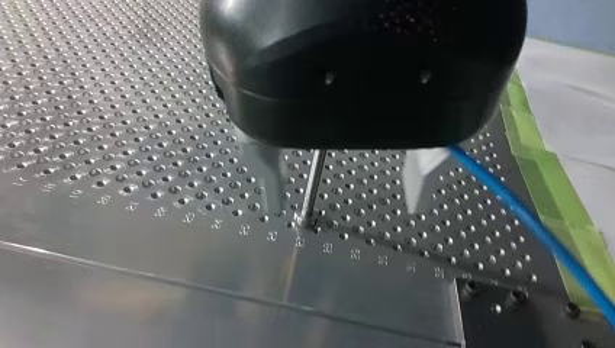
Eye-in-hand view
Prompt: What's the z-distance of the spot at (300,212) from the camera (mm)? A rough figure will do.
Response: The camera is 322 mm from the spot at (300,212).

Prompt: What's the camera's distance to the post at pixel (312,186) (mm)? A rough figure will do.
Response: It's roughly 304 mm from the lens.

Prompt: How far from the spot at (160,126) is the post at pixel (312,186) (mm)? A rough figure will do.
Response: approx 164 mm

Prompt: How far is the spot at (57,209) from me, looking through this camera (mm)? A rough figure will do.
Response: It's about 294 mm away.

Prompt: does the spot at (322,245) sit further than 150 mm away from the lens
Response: Yes.

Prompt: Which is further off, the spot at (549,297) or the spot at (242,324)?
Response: The spot at (549,297), it's more distant.

